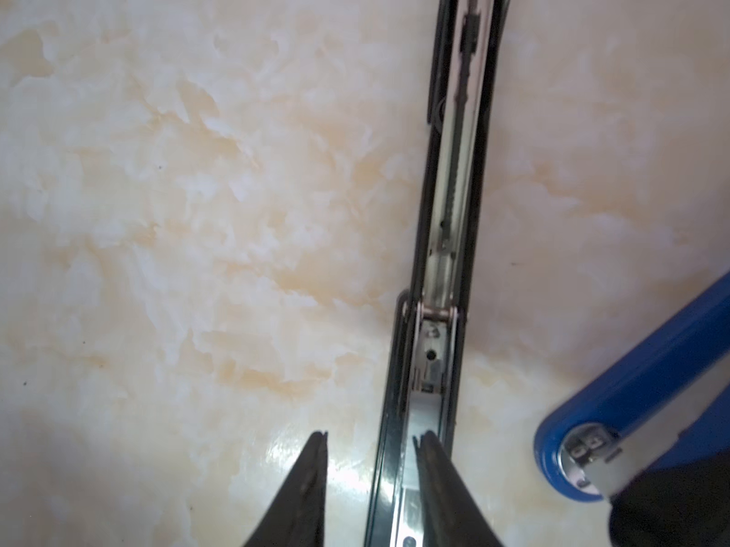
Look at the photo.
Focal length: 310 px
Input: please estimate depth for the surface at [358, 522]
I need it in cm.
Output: 15.3 centimeters
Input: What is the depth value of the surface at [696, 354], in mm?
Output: 123 millimeters
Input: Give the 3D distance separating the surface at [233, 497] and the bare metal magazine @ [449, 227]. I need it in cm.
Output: 17.0 centimeters
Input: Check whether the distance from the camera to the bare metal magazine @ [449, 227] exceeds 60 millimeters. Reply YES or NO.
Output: YES
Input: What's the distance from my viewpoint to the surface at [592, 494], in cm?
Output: 12.9 centimeters
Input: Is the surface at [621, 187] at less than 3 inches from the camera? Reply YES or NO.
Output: NO
